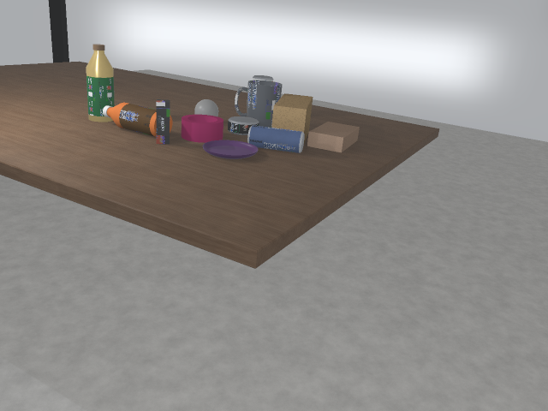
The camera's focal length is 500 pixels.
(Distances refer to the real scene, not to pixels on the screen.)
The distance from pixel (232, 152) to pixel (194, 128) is 0.133 m.
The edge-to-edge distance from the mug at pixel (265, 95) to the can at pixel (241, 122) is 0.010 m.
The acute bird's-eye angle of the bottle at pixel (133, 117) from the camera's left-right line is 30°.
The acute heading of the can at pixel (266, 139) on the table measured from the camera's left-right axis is 11°.
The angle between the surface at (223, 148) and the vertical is 88°.
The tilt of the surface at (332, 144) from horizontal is 90°.
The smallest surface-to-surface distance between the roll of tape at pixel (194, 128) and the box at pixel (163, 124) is 0.043 m.
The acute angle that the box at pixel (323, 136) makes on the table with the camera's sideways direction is 66°.
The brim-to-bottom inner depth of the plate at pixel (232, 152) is 0.011 m.
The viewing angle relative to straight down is 68°.
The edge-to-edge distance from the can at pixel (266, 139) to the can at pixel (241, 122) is 0.079 m.
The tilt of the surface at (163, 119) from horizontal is 90°.
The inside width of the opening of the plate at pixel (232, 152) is 0.128 m.
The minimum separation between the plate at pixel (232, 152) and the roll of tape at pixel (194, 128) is 0.034 m.
